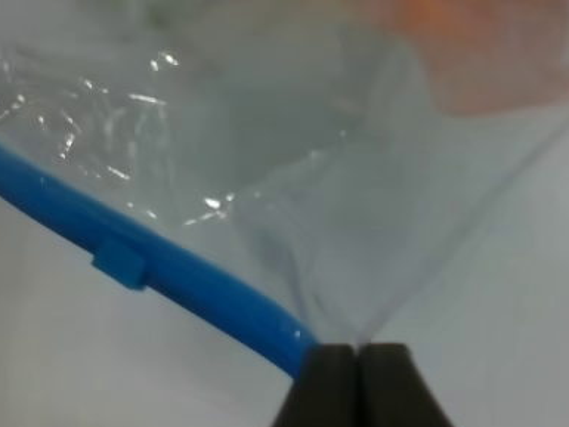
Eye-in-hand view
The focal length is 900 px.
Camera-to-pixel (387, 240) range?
Looks like 24.6 centimetres.

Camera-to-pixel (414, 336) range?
Looks like 23.7 centimetres.

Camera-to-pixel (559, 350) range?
Looks like 22.1 centimetres.

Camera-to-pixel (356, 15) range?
Looks like 26.2 centimetres.

